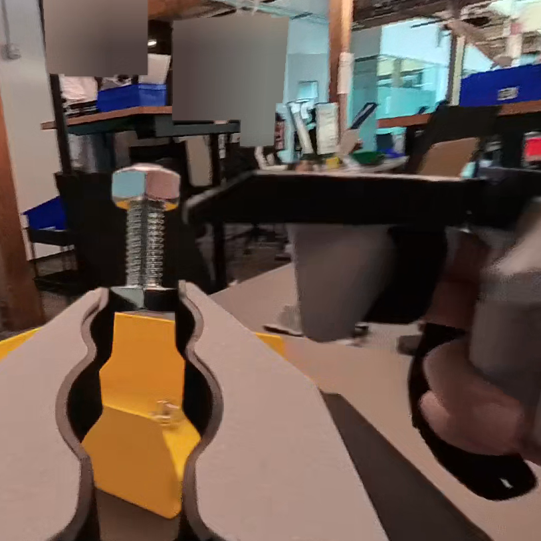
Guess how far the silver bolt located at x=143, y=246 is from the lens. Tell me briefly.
Roughly 0.132 m from the viewpoint.
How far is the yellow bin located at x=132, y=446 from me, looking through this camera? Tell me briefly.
0.405 m from the camera.
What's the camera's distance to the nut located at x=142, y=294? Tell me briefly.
0.128 m or so.
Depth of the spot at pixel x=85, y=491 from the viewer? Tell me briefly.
About 0.069 m from the camera.
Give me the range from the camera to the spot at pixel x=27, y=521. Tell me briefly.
About 0.063 m from the camera.
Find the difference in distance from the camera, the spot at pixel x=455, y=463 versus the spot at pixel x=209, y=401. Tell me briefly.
Looks like 0.116 m.
